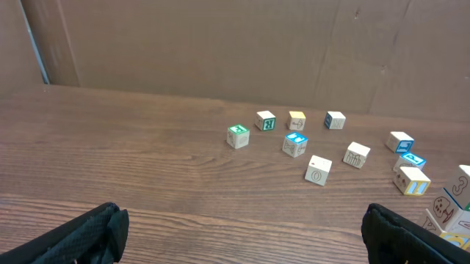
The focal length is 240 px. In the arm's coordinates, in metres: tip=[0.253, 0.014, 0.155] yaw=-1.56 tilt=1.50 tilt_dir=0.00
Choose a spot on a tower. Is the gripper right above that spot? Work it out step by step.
Tower: pixel (454, 211)
Going straight down, the gripper lands: below the picture
Offset right in the picture: about 0.217 m
Offset up in the picture: about 0.093 m
Picture right, in the arm's axes = (cos(yaw), sin(yaw)) = (cos(-1.56), sin(-1.56)) = (0.011, -1.000)
Picture up, in the arm's axes = (-sin(yaw), cos(yaw)) = (1.000, 0.011)
Move = offset right * picture right + offset up * picture up = 0.217 * (0.011, -1.000) + 0.093 * (1.000, 0.011) = (0.095, -0.216) m
New position = tip + move = (0.253, 0.014) + (0.095, -0.216) = (0.348, -0.202) m
Distance to move = sqrt(0.095^2 + (-0.216)^2) = 0.236 m
Lined up (within 0.02 m)? 0.236 >= 0.02, so no
